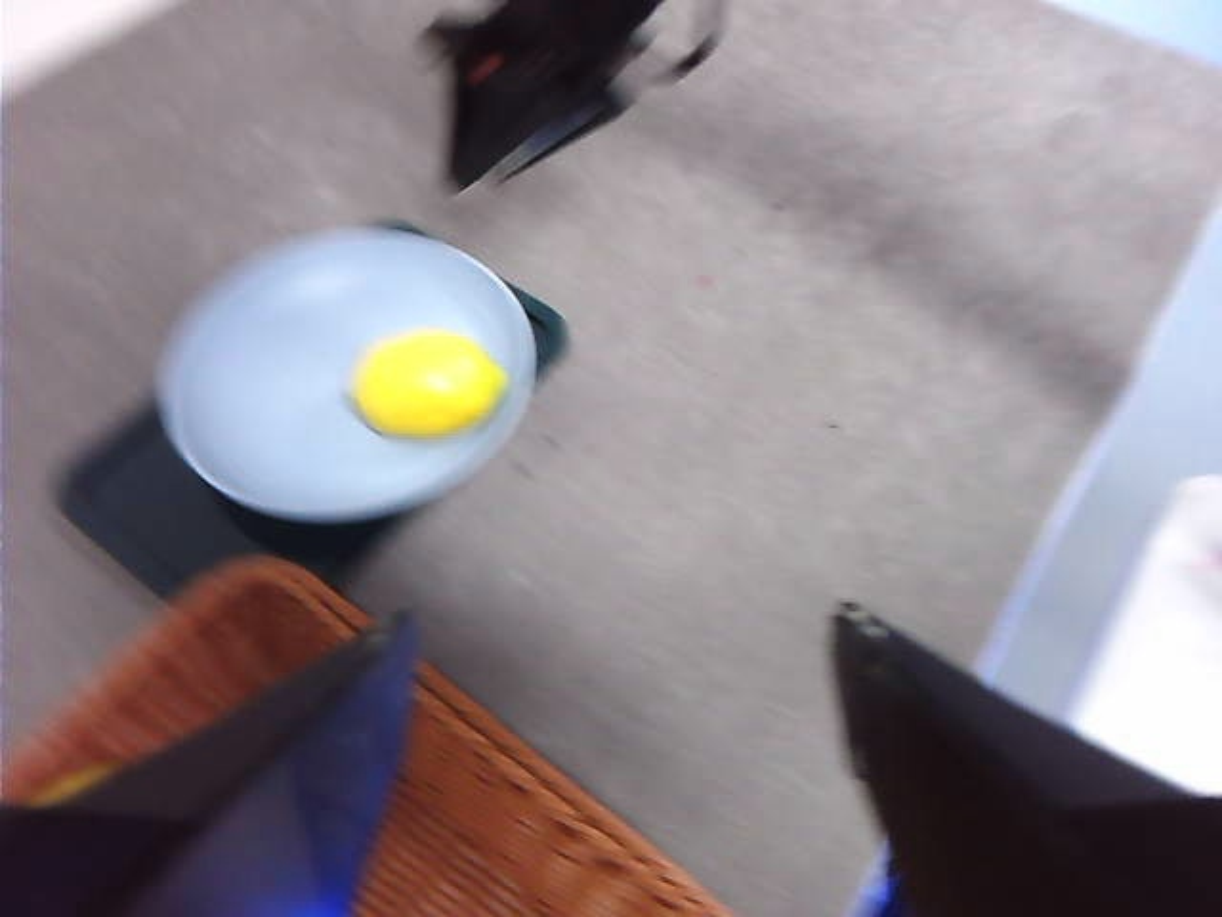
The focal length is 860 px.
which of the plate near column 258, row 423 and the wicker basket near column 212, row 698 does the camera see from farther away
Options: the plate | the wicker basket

the plate

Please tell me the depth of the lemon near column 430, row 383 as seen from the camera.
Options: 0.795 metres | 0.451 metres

0.451 metres

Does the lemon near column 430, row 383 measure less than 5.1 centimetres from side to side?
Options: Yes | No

No

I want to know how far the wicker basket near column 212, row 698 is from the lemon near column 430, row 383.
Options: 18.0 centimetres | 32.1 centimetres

18.0 centimetres

